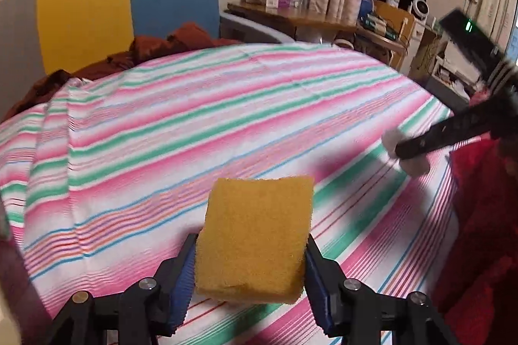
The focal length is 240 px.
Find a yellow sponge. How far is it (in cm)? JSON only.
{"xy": [254, 237], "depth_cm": 11.3}
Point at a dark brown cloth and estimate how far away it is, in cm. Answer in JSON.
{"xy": [178, 41], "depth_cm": 43.7}
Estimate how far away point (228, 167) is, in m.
0.230
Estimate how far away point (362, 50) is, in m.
1.485
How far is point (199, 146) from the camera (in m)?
0.247
